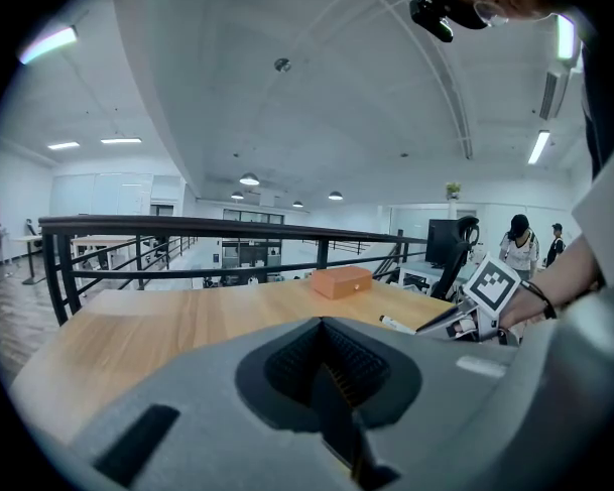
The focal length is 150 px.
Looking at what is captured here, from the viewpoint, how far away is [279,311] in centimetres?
43.6

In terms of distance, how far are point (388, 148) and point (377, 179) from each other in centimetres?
159.8

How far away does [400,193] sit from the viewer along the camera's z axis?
455.5 centimetres

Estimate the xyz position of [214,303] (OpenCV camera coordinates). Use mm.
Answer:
(-290, 181, 422)

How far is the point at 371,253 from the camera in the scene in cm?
434.8

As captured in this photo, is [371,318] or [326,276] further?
[326,276]

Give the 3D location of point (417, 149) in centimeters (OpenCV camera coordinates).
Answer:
(283.2, -250.5, 296.3)

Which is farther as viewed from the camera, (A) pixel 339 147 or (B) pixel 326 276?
(A) pixel 339 147

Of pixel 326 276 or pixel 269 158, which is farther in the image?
pixel 269 158

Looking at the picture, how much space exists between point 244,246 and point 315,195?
12.307ft

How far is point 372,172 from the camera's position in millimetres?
4560

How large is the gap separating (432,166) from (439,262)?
404.5 centimetres

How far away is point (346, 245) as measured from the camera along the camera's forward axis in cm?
602.5

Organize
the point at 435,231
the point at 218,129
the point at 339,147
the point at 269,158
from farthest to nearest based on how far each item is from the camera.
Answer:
the point at 269,158 > the point at 339,147 > the point at 218,129 > the point at 435,231

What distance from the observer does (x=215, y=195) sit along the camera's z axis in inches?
211.36

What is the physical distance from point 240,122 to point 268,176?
8.491ft

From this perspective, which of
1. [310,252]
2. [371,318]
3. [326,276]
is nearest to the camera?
[371,318]

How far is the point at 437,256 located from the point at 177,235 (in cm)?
199.1

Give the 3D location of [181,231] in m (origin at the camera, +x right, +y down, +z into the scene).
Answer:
(-0.513, -0.056, 0.533)

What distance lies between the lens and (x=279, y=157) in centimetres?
409.4

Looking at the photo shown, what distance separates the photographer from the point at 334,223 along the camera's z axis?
6364mm

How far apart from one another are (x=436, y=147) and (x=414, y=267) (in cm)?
377.6

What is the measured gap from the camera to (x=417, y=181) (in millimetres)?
4014
